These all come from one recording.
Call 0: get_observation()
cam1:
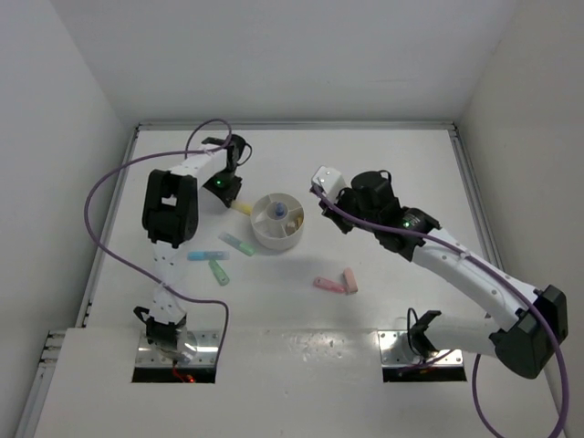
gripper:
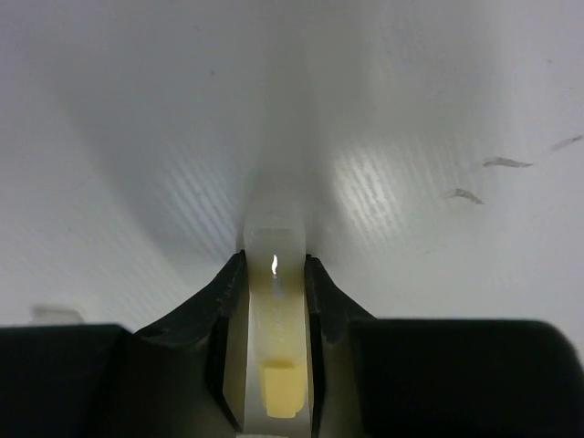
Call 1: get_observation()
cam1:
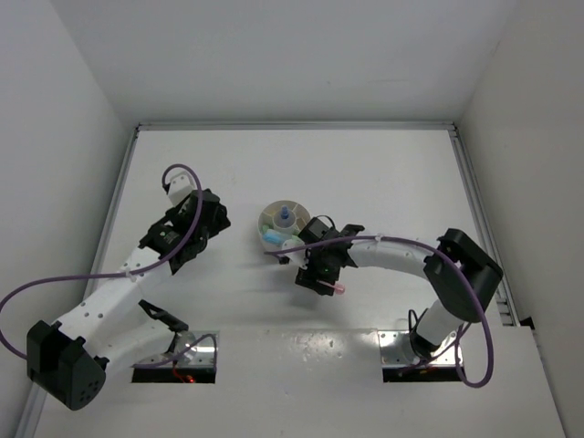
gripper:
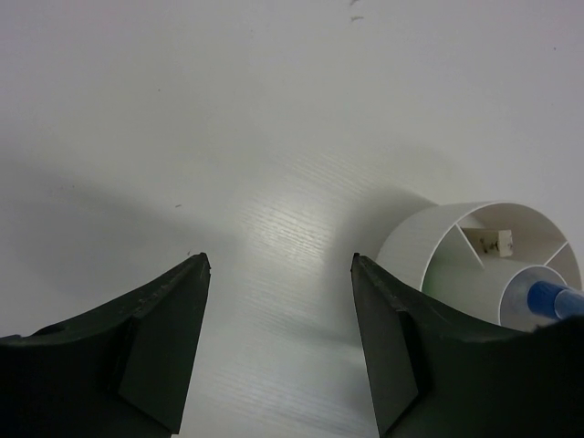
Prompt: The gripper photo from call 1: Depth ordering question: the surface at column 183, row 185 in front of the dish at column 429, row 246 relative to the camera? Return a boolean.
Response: False

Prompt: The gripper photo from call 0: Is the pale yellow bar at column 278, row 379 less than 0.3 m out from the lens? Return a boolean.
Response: True

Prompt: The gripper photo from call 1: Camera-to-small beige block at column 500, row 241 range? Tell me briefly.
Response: Its depth is about 0.268 m.

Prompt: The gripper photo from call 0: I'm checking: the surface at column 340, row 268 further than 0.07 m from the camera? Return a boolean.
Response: True

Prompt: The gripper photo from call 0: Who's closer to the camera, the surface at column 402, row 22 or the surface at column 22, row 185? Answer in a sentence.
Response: The surface at column 402, row 22 is closer to the camera.

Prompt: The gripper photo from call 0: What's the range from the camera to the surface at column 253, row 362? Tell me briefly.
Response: Somewhere near 0.184 m.

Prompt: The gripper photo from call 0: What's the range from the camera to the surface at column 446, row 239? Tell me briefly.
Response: Its depth is about 0.143 m.

